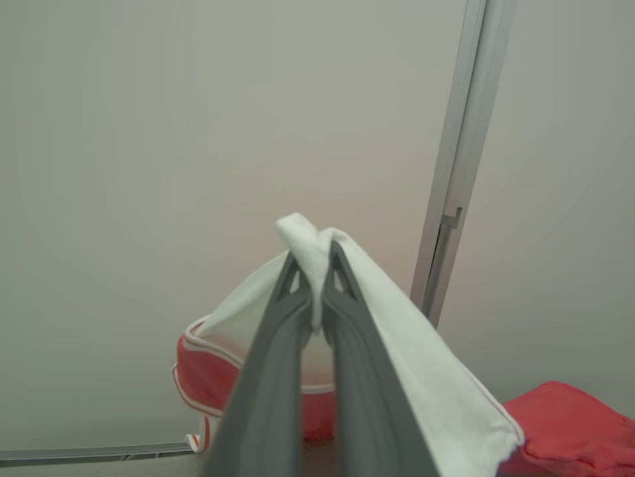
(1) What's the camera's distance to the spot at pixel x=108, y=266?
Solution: approx. 44.0cm
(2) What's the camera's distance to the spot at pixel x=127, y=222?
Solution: approx. 42.3cm
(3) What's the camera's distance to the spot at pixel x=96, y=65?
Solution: approx. 36.1cm
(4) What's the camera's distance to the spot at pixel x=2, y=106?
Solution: approx. 35.7cm
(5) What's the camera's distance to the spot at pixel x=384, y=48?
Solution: approx. 40.5cm
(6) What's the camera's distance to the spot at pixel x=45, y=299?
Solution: approx. 44.3cm
